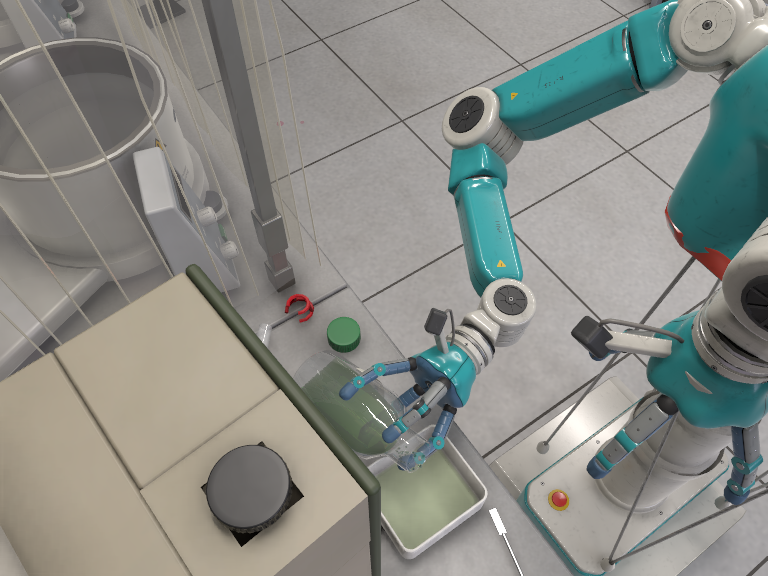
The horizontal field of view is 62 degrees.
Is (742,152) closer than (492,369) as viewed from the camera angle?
Yes

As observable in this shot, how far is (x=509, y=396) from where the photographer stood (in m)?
1.827

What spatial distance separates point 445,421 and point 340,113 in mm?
1938

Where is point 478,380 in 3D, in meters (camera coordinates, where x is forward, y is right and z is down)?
(1.853, 0.275, 0.270)

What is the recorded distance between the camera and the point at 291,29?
2752mm

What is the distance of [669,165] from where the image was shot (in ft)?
7.623

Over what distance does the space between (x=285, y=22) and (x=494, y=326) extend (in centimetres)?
242.3

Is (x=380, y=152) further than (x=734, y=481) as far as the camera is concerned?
Yes

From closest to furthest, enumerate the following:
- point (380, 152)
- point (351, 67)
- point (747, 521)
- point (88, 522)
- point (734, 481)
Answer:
1. point (88, 522)
2. point (734, 481)
3. point (747, 521)
4. point (380, 152)
5. point (351, 67)

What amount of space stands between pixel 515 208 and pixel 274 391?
1881mm

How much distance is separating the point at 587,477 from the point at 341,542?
1.166 metres

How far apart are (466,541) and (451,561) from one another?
0.029 meters

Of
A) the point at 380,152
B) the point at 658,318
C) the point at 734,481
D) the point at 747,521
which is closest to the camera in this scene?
the point at 734,481

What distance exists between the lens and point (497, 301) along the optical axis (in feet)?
2.509

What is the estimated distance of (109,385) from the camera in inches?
17.32

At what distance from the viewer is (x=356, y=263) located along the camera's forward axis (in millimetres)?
2079

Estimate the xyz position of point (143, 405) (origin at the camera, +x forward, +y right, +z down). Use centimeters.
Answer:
(43.2, -16.3, 8.0)

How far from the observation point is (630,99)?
80.8 centimetres

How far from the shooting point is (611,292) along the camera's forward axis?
2.022 metres

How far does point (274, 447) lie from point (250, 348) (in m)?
0.077

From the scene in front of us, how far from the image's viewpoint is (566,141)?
2.388 metres

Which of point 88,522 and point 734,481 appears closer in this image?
point 88,522

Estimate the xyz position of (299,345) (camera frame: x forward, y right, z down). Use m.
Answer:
(0.901, -0.120, 0.081)
